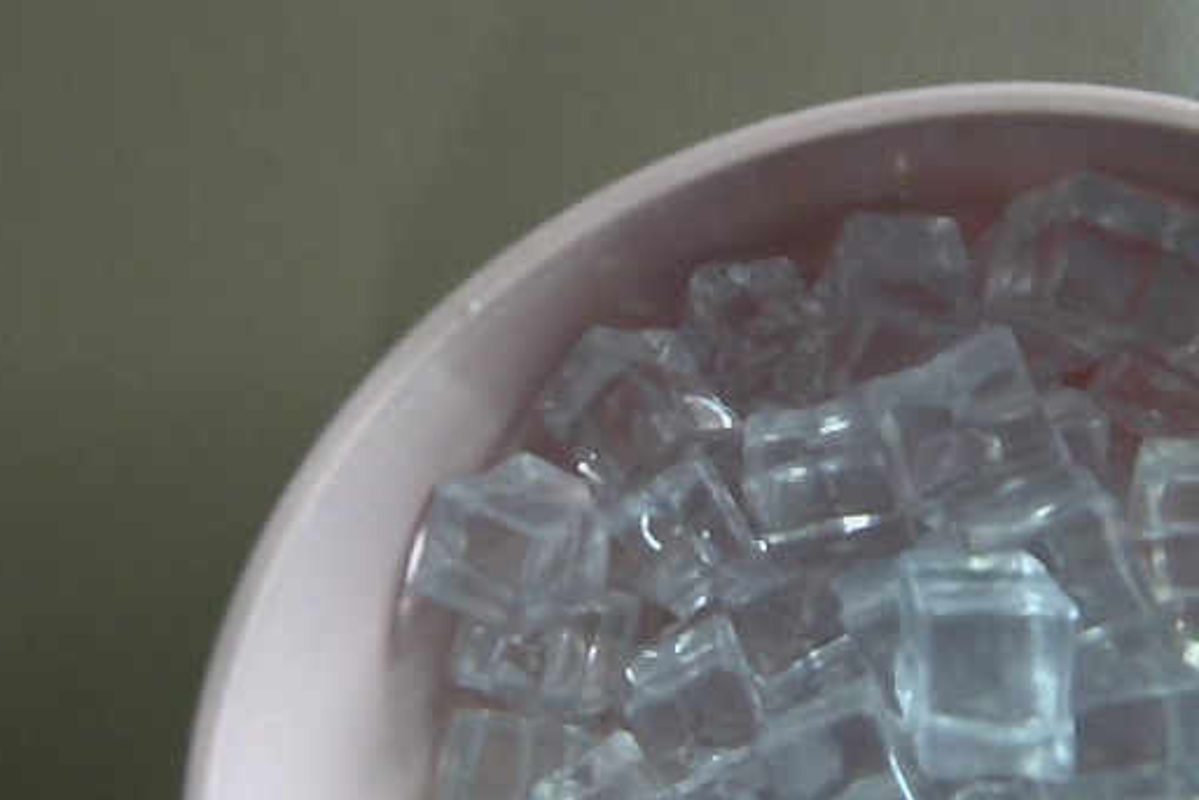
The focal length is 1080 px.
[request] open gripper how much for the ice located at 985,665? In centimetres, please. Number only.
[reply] 2.5
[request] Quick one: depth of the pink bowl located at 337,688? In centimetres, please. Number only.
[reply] 16.1
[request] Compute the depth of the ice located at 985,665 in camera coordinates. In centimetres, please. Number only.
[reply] 14.5
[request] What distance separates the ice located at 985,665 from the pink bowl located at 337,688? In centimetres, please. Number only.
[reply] 9.4
